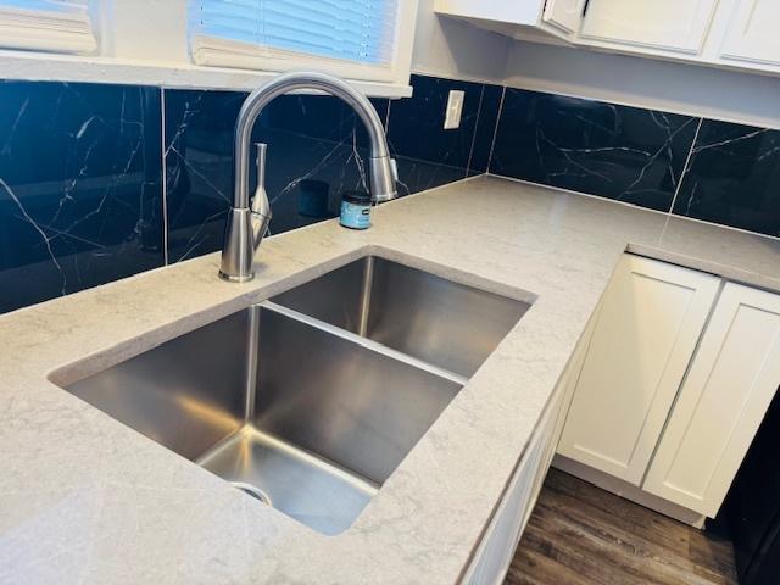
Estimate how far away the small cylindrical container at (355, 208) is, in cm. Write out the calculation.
Edges: (355, 191), (355, 229)
Physical size ≈ 9.5 cm
Size in the image = 229 − 191 = 38 px
Focal length ≈ 560 px
Distance = focal length × physical size ÷ size in the image = 560 × 9.5 ÷ 38 = 140.0 cm
